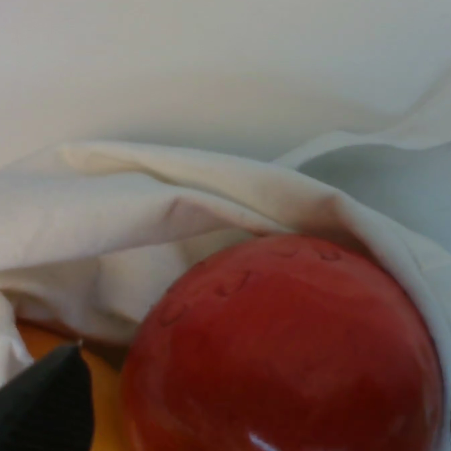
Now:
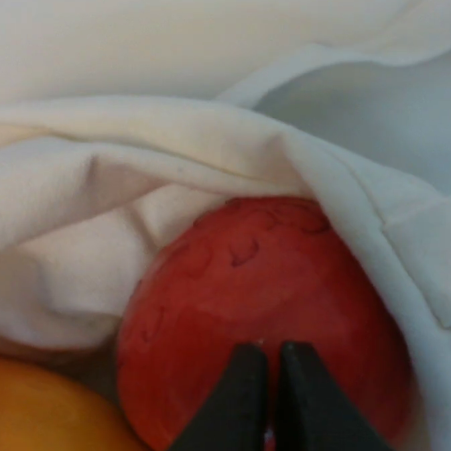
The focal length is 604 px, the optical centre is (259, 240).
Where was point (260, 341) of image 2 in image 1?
moved
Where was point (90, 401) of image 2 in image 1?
[95, 359]
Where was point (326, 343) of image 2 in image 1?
moved
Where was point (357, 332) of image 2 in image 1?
moved
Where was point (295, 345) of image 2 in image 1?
on the gripper
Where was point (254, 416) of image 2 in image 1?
on the gripper
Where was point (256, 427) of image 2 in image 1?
on the gripper
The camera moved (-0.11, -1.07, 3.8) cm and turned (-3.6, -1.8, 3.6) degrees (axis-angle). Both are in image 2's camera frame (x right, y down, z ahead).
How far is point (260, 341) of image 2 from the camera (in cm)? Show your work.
In image 1: it moved, so can't triangulate
Depth by eye ≈ 11.7 cm
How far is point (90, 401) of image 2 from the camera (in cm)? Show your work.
In image 1: (95, 359)
Lens distortion: small
Corrected for the turn = (95, 359) rotated by (3.6, 1.8, -3.6) degrees = (123, 329)
Shift in y = 329 - 401 = -72 px
Pixels from centre = 329 - 240 = 89 px
Depth = (focal length · move down - pixels from centre · move ahead) / shift = (604 · (-1.07) - 89 · 3.8) / (-72) = (-646.28 - 338.2) / (-72) = -984.48 / (-72) = 13.7 cm
